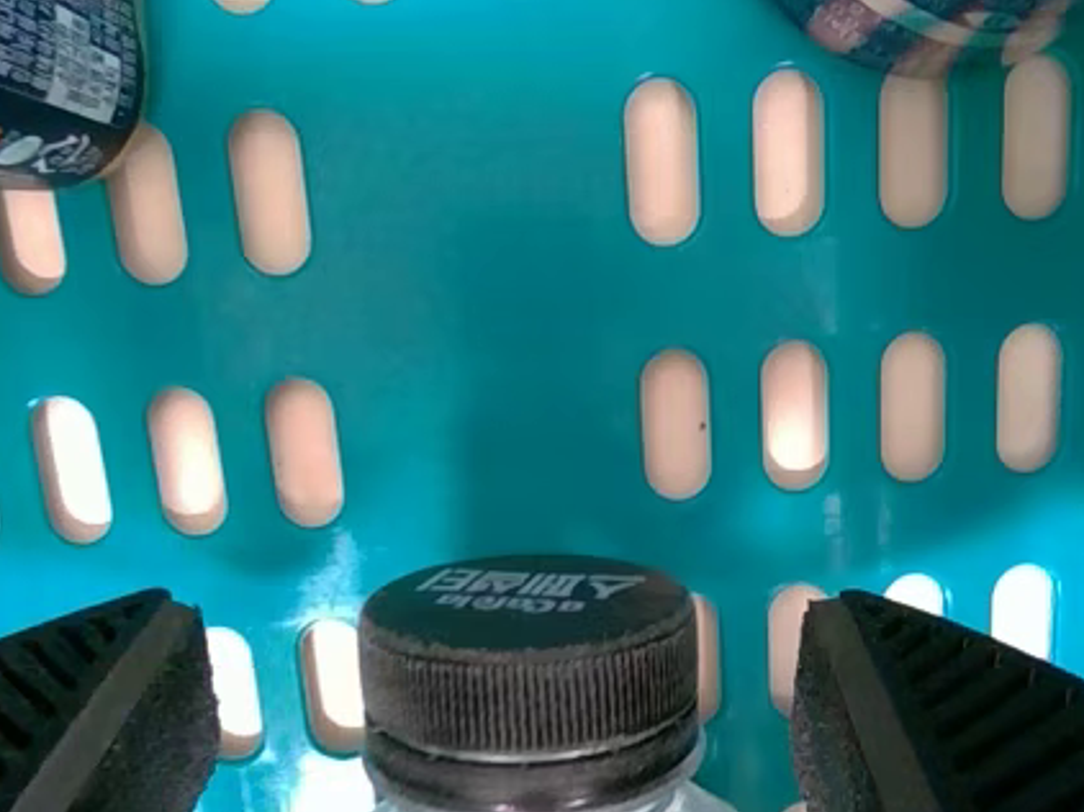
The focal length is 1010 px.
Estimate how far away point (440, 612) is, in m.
0.113
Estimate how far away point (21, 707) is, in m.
0.095
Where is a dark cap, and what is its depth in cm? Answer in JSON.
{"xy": [530, 684], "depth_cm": 10.1}
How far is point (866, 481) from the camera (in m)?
0.155
